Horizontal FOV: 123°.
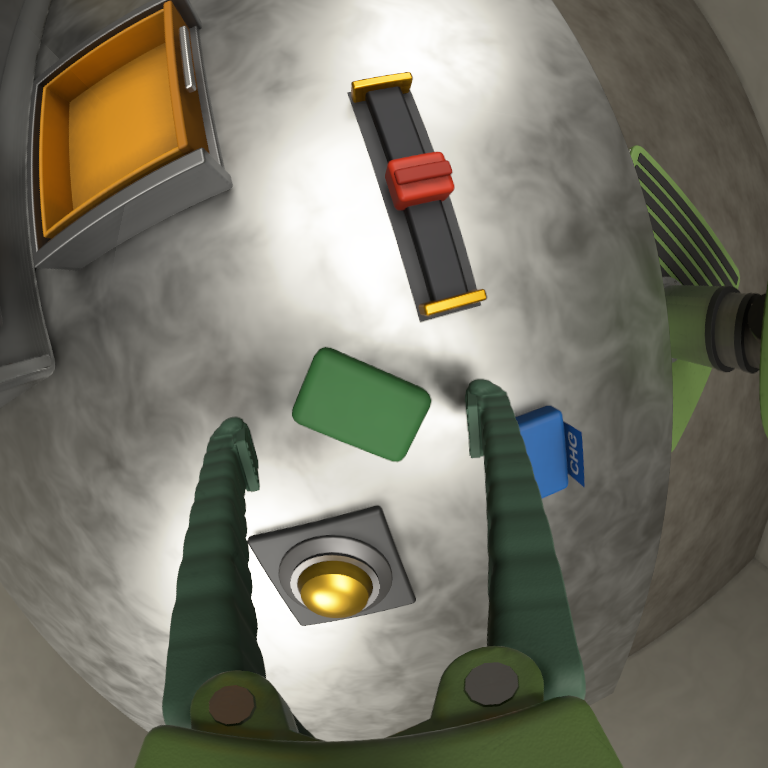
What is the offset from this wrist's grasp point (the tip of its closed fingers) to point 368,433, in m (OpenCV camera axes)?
(0.006, 0.004, 0.002)

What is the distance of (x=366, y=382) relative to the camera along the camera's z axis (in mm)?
226

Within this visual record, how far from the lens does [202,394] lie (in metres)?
0.244

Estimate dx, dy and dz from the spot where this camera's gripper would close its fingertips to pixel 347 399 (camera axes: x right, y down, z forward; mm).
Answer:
(-7, -19, -4)

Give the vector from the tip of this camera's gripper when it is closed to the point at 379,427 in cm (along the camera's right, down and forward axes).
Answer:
(1.4, 0.0, 0.2)

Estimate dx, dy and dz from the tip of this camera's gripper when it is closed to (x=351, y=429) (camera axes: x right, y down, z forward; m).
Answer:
(-0.005, 0.001, 0.000)

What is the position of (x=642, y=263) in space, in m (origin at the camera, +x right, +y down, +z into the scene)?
(0.232, -0.108, 0.248)

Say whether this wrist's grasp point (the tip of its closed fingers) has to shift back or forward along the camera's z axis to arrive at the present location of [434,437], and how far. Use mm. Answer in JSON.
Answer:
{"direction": "forward", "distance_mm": 34}

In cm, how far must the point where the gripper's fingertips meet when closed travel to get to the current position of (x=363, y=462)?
4.6

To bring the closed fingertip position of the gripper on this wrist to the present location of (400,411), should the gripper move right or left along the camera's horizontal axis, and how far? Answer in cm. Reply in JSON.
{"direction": "right", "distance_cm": 2.7}

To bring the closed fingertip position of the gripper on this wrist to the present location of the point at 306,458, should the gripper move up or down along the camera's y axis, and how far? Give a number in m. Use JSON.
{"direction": "down", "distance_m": 0.028}

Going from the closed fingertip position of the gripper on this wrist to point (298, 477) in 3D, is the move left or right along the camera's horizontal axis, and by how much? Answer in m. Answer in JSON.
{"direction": "left", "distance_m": 0.050}

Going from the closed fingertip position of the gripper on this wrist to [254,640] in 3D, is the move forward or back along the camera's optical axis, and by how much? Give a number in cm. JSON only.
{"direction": "back", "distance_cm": 15.4}

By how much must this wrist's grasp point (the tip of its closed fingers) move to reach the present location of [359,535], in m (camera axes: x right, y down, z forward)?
(-0.003, 0.093, 0.038)

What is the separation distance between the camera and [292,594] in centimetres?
27.3

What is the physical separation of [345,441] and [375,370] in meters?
0.051

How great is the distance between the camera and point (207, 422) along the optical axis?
0.817 ft

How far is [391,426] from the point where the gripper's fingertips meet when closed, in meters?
0.021

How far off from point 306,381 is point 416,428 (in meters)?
0.079

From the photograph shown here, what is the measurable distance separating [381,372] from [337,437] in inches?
2.05
